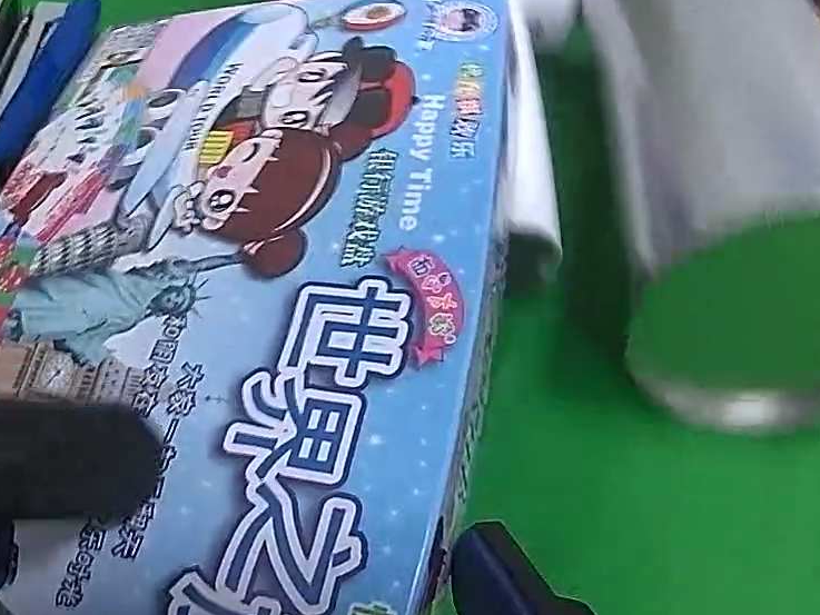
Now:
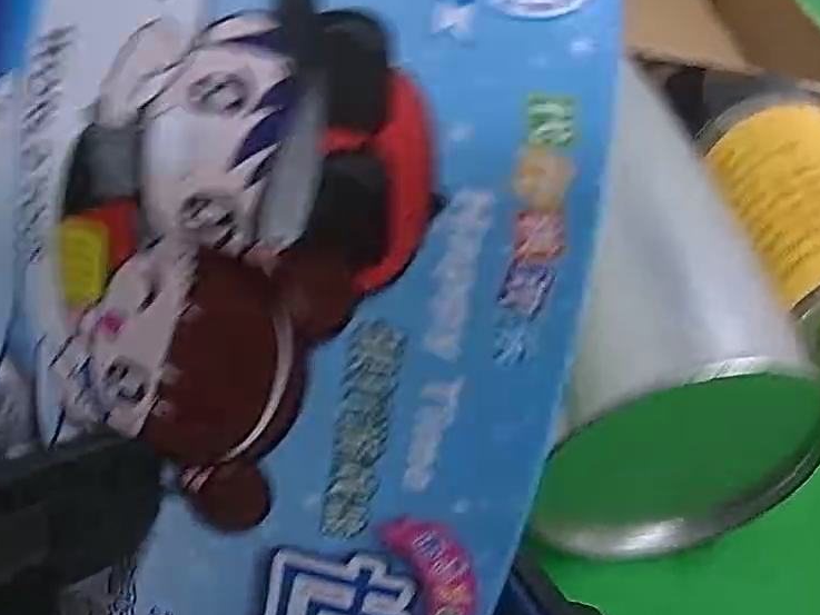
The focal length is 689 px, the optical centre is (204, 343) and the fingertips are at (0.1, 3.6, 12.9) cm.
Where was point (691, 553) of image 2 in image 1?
[787, 442]
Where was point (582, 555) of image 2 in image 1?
[678, 418]
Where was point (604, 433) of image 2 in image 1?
[713, 266]
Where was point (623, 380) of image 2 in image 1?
[729, 200]
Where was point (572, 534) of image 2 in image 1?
[670, 389]
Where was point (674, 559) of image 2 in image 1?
[770, 446]
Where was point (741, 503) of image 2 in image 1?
out of view
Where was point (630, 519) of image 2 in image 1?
[730, 387]
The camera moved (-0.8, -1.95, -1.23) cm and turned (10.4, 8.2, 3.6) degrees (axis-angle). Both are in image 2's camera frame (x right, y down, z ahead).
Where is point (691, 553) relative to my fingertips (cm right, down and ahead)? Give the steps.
In image 1: (787, 442)
Lens distortion: too large to triangulate
Depth by eye ≈ 16.9 cm
Right of the camera ≈ 15.3 cm
Down from the camera ≈ 6.6 cm
Offset = (right, down, depth) − fingertips = (15.3, 6.6, 16.9) − (0.1, 3.6, 12.9) = (15.2, 3.0, 4.0) cm
Between the fingers? no
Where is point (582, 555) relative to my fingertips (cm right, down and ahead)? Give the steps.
In image 1: (678, 418)
Lens distortion: too large to triangulate
Depth by eye ≈ 17.1 cm
Right of the camera ≈ 11.0 cm
Down from the camera ≈ 6.1 cm
Offset = (right, down, depth) − fingertips = (11.0, 6.1, 17.1) − (0.1, 3.6, 12.9) = (10.9, 2.5, 4.2) cm
Between the fingers? no
